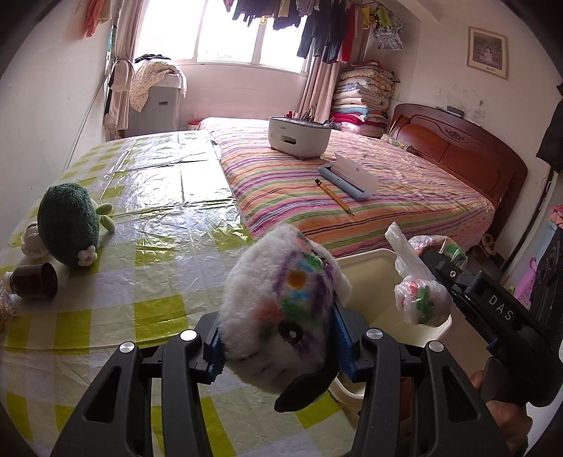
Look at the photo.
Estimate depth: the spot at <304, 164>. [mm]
590 mm.
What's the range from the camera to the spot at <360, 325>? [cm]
8.8 cm.
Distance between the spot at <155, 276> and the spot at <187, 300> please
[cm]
5.4 cm.
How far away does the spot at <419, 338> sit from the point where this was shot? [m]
0.257 m.
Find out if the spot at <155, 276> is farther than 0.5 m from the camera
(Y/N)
N.
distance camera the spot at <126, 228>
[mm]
273 mm.
